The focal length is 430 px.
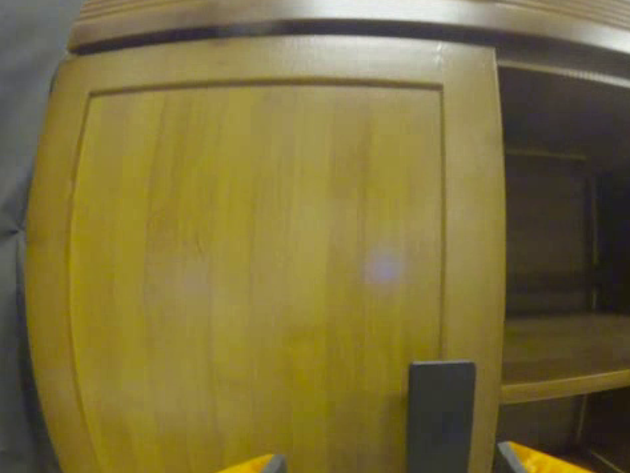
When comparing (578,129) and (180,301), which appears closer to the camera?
(180,301)

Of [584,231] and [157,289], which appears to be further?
[584,231]

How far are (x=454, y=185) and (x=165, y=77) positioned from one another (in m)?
0.19

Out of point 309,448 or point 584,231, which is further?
point 584,231

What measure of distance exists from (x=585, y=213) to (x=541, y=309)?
18.4 cm

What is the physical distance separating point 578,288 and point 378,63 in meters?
0.53

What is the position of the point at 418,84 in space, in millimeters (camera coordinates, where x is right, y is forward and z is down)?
(58, 226, -100)

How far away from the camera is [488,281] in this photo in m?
0.21

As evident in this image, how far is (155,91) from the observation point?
234mm

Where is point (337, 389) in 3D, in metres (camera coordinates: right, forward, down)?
(0.010, 0.219, 0.095)

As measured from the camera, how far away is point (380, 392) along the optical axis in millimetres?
217

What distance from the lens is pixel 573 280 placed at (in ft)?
1.82

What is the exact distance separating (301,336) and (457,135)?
151 millimetres

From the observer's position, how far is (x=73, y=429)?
0.22 m

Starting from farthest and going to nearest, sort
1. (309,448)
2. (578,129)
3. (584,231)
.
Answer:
(584,231) → (578,129) → (309,448)

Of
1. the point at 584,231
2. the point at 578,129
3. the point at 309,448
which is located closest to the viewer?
the point at 309,448

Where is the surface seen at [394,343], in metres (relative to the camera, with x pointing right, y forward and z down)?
(0.042, 0.218, 0.065)

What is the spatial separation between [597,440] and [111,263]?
2.256ft

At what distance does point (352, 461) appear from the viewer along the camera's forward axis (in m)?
0.22

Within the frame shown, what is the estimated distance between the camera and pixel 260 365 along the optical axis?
22.1 cm

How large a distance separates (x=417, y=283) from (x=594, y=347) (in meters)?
0.21

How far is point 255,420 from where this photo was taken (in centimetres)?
22.0

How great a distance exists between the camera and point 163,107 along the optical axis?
232 millimetres
